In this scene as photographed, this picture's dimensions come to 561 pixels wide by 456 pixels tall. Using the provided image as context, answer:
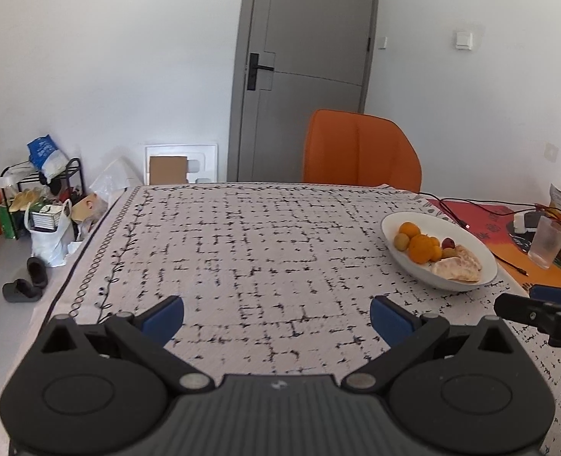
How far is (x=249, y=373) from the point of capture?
220 mm

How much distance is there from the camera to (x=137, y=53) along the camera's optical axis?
130.1 cm

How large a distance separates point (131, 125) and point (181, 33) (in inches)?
25.34

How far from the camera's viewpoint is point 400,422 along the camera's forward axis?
0.143 feet

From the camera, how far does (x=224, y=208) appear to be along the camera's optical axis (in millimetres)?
487

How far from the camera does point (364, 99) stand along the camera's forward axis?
5.728 feet

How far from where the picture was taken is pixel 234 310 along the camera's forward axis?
0.28 meters

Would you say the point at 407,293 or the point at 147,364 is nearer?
the point at 147,364

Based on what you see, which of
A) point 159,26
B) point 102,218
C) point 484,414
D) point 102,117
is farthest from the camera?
point 102,117

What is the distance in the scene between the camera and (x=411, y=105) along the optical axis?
1.31 meters

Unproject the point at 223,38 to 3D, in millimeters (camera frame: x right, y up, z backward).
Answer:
(-335, 1124, -1385)

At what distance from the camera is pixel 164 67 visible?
4.568ft

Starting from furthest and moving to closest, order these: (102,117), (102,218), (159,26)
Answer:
(102,117) → (159,26) → (102,218)

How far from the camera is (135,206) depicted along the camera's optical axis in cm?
45.7

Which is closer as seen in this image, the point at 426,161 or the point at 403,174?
the point at 403,174

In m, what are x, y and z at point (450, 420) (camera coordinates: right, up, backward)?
(0.035, -0.039, -0.040)

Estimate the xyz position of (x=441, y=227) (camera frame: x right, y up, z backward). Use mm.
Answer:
(292, 2, -456)

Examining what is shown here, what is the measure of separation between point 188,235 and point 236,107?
143.1cm

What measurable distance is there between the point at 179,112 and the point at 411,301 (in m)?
1.66

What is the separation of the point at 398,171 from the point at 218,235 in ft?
2.54

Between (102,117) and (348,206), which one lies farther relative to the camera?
(102,117)

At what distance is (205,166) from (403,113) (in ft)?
4.04

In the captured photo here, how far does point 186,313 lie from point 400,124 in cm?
153.9
